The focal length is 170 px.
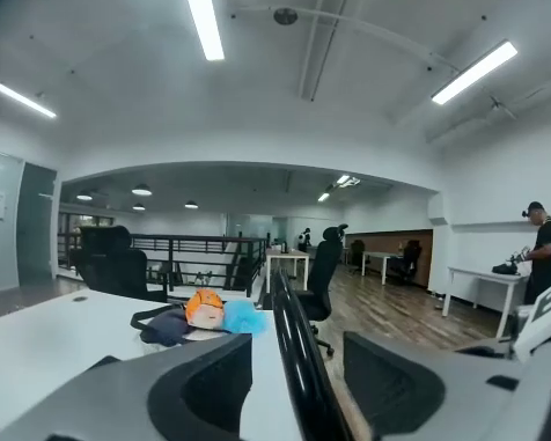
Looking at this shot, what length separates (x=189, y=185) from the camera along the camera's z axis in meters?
4.634

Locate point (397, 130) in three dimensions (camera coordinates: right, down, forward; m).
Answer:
(2.276, -1.850, 2.792)

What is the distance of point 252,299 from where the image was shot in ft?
8.000

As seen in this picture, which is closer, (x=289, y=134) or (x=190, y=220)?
(x=289, y=134)

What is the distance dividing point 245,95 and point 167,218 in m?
3.716

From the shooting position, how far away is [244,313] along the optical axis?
18.57 inches

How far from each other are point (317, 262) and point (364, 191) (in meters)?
4.281

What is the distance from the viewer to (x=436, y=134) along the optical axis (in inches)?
96.86

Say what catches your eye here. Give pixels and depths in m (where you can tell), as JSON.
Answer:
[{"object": "person", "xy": [546, 256]}, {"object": "chair", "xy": [323, 279], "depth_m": 1.398}]

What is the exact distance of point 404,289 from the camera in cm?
307.1

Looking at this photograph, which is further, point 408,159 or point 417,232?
point 417,232

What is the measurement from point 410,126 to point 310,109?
199.5 cm

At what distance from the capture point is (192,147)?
2.788 meters

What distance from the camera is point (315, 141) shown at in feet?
9.132

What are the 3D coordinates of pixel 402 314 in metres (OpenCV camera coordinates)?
(1.835, 1.332, 1.908)

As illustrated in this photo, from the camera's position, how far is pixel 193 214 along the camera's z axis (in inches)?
184.49

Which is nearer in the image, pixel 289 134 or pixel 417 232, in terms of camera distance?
pixel 289 134

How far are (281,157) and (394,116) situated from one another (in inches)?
91.63
